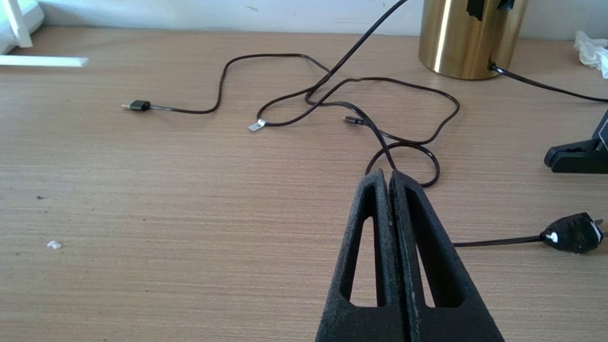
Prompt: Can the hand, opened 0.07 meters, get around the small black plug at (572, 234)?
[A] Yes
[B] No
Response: A

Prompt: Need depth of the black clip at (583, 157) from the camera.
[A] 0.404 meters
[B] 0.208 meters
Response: A

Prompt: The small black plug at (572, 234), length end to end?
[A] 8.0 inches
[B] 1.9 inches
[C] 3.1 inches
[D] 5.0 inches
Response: B

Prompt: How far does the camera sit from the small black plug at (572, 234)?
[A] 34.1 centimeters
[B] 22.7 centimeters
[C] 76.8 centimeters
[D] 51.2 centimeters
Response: A

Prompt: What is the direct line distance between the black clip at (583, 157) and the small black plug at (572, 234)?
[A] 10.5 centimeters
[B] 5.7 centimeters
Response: A

